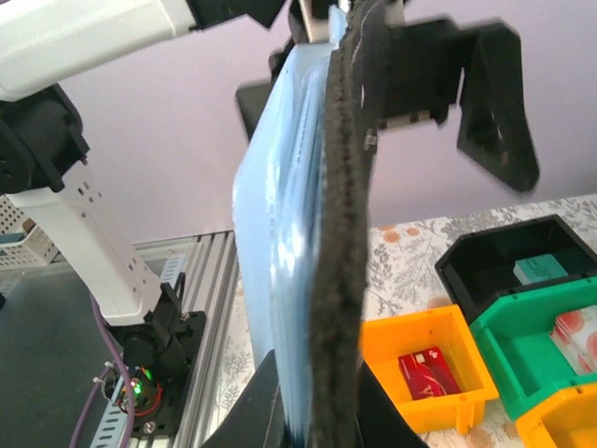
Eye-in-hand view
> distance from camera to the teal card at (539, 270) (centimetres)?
roughly 56.4 centimetres
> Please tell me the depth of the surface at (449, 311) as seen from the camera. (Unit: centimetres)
roughly 47.5 centimetres
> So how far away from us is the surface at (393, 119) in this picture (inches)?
roughly 9.3 inches
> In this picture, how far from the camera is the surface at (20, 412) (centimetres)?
roughly 59.1 centimetres
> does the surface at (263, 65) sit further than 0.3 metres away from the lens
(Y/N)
Y
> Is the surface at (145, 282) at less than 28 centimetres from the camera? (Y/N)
N
